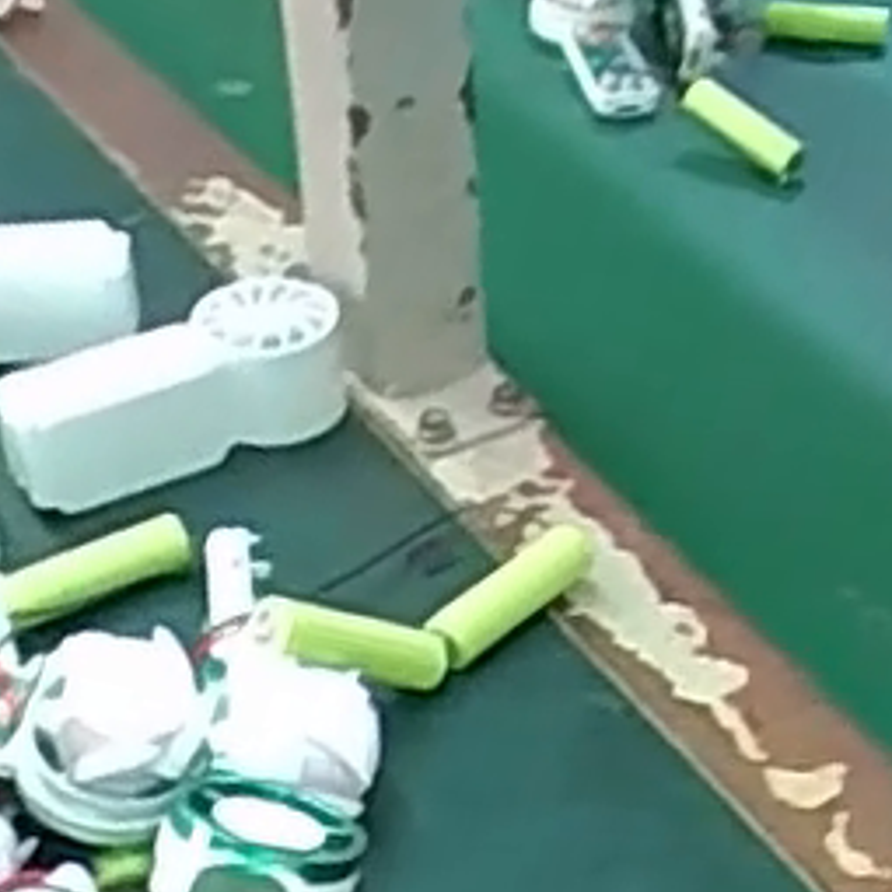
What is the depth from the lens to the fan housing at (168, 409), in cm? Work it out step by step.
Edge pixels: (1, 444), (341, 336)
Actual span parallel to the image plane ≈ 9.9 cm
Span in pixels = √((341 - 1)² + (444 - 336)²) = 357 px
Focal length ≈ 2020 px
Distance = focal length · actual span / span in pixels = 2020 · 9.9 / 357 = 56.0 cm
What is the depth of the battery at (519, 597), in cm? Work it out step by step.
Edge pixels: (446, 644), (590, 535)
Actual span parallel to the image plane ≈ 4.6 cm
Span in pixels = √((590 - 446)² + (644 - 535)²) = 181 px
Distance = focal length · actual span / span in pixels = 2020 · 4.6 / 181 = 51.3 cm
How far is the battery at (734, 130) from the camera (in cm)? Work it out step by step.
Edge pixels: (685, 86), (797, 170)
Actual span parallel to the image plane ≈ 5.0 cm
Span in pixels = √((797 - 685)² + (170 - 86)²) = 140 px
Distance = focal length · actual span / span in pixels = 2020 · 5.0 / 140 = 72.1 cm
